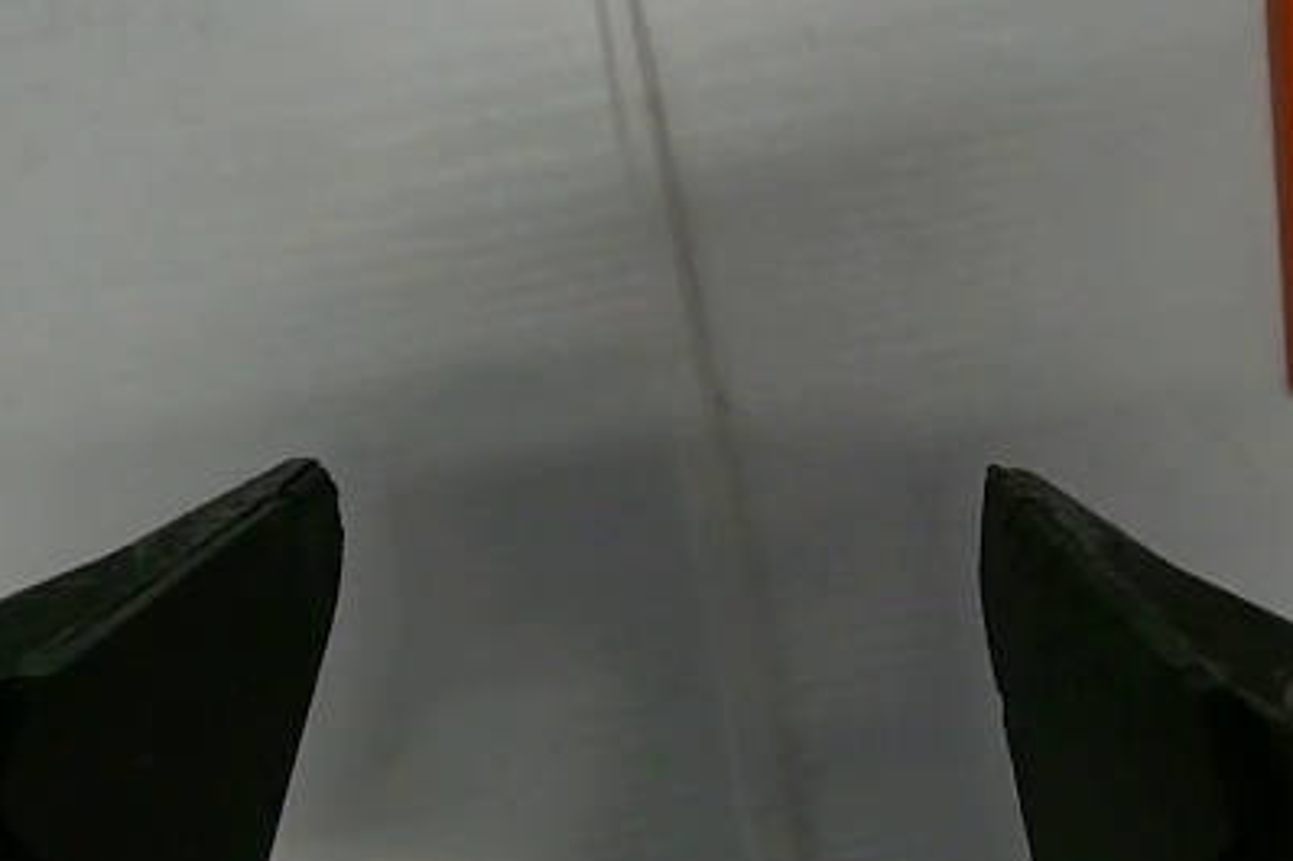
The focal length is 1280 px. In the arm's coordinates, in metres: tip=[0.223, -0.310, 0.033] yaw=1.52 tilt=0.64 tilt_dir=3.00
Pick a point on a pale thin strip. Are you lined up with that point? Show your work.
Pale thin strip: pixel (719, 514)
Going straight down, the gripper lands at: (649, 440)
Error right in the picture ≈ 0.010 m
Error up in the picture ≈ -0.011 m
Picture right, in the arm's axes = (cos(yaw), sin(yaw)) = (cos(1.52), sin(1.52)) = (0.051, 0.999)
Picture up, in the arm's axes = (-sin(yaw), cos(yaw)) = (-0.999, 0.051)
Move = error right × picture right + error up × picture up = 0.010 × (0.051, 0.999) + (-0.011) × (-0.999, 0.051) = (0.011, 0.009) m
Target = tip + move = (0.223, -0.310) + (0.011, 0.009) = (0.234, -0.301) m
Distance to move = √(0.011² + 0.009²) = 0.014 m
Lined up (within 0.02 m)? 0.014 < 0.02, so yes
